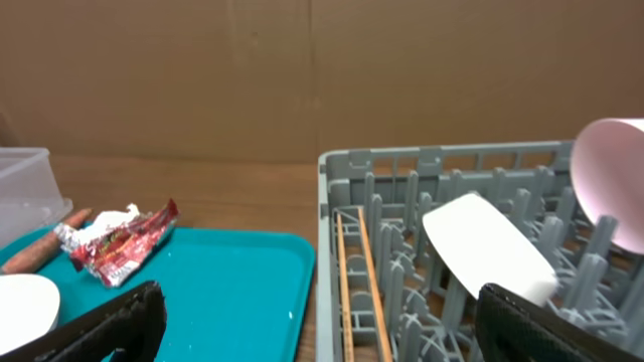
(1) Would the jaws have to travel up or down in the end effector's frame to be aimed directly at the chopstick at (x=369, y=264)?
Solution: down
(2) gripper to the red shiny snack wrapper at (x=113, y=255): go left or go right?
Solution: left
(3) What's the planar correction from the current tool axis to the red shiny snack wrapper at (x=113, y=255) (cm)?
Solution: 24.7cm left, 17.2cm down
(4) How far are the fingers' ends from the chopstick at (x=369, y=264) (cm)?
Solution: around 25.0cm
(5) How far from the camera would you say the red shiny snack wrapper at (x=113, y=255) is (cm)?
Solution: around 38.6cm
